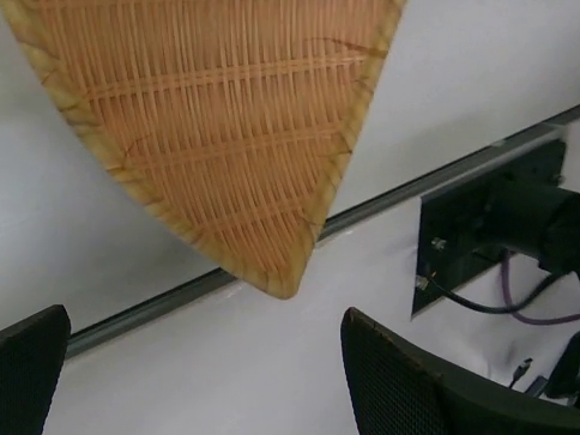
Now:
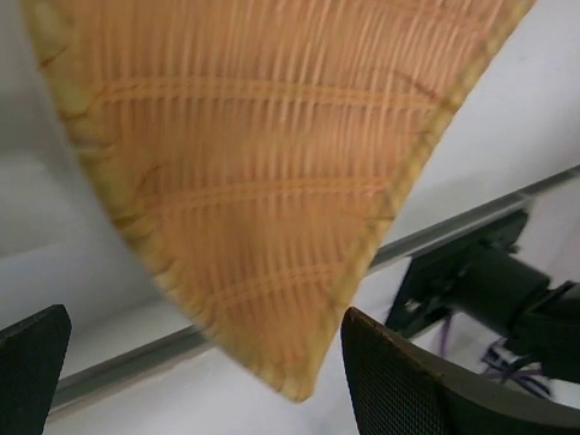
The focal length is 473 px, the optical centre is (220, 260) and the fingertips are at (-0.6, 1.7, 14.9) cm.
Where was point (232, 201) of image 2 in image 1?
[209, 158]
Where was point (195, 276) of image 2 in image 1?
[184, 210]
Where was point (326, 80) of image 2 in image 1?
[267, 58]
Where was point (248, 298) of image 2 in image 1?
[233, 226]
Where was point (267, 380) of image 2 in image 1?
[253, 283]
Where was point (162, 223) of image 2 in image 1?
[150, 175]
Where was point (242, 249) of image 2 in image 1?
[223, 192]
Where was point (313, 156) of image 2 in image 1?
[271, 116]
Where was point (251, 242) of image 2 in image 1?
[230, 187]
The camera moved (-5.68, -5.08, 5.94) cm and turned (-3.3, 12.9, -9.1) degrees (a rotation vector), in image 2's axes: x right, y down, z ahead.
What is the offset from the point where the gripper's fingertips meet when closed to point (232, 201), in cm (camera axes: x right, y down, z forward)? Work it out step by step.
Same point in image 1: (209, 158)
Lens distortion: small
With the camera's turn undone = (209, 158) rotated by (3.3, -12.9, 9.1) degrees = (119, 117)
Parallax in x = 119 - 232 = -113 px
Pixels from centre = 119 - 220 = -101 px
Depth = (focal length * move right - pixels from centre * move ahead) / parallax = (473 * (-5.68) - (-101) * 5.94) / (-113) = (-2686.64 - (-599.94)) / (-113) = -2086.7 / (-113) = 18.5 cm
Right of the camera = (x - centre x) * depth / focal length = (232 - 220) * 18.5 / 473 = 0.5 cm
Down from the camera = (y - centre y) * depth / focal length = (201 - 260) * 18.5 / 473 = -2.3 cm
From the fingertips = (right, down, depth) - fingertips = (0.5, -2.3, 18.5) - (-0.6, 1.7, 14.9) = (1.1, -4.0, 3.6) cm
Between the fingers? no
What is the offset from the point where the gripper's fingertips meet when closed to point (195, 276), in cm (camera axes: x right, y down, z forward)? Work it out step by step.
Same point in image 1: (184, 210)
Lens distortion: small
With the camera's turn undone = (184, 210) rotated by (3.3, -12.9, 9.1) degrees = (84, 165)
Parallax in x = 84 - 195 = -111 px
Pixels from centre = 84 - 220 = -136 px
Depth = (focal length * move right - pixels from centre * move ahead) / parallax = (473 * (-5.68) - (-136) * 5.94) / (-111) = (-2686.64 - (-807.84)) / (-111) = -1878.8 / (-111) = 16.9 cm
Right of the camera = (x - centre x) * depth / focal length = (195 - 220) * 16.9 / 473 = -0.9 cm
Down from the camera = (y - centre y) * depth / focal length = (276 - 260) * 16.9 / 473 = 0.6 cm
From the fingertips = (right, down, depth) - fingertips = (-0.9, 0.6, 16.9) - (-0.6, 1.7, 14.9) = (-0.3, -1.1, 2.0) cm
Between the fingers? no
